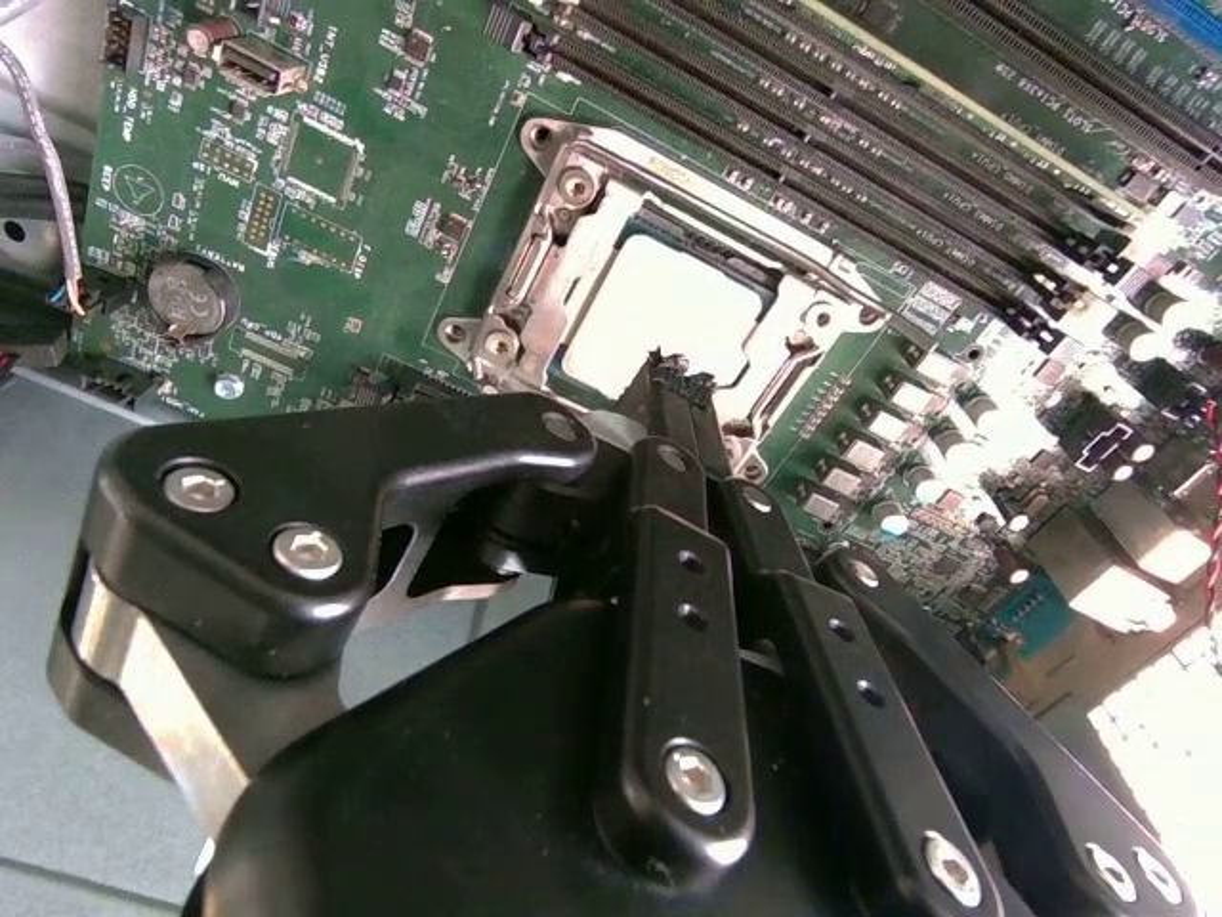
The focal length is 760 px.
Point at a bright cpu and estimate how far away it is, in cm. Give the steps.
Pixel: (650, 308)
Opposite edges: (593, 296), (738, 373)
Span in the image = √((738 − 593)² + (373 − 296)²) = 164 px
Real span ≈ 4.3 cm
Depth = focal length × real span ÷ span in the image = 760 × 4.3 ÷ 164 = 19.9 cm
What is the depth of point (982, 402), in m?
0.206
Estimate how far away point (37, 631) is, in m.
0.158
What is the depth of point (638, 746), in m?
0.065
